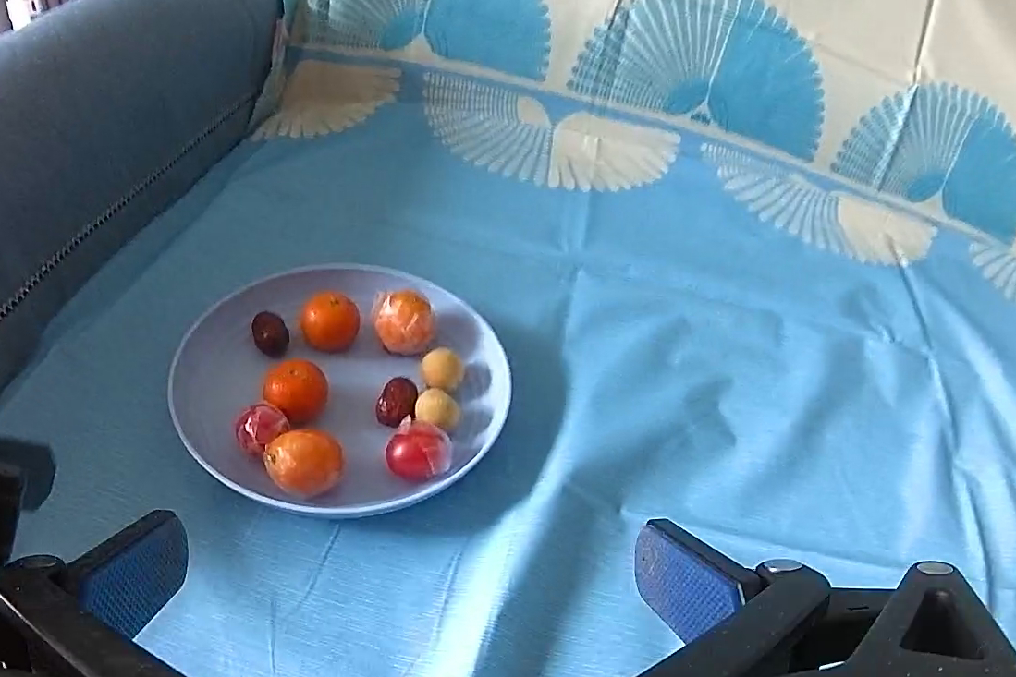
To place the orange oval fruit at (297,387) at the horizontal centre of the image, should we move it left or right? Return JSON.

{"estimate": "right"}

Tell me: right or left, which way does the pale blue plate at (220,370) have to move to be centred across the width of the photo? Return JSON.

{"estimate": "right"}

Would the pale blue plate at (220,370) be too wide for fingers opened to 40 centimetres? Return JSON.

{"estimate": false}

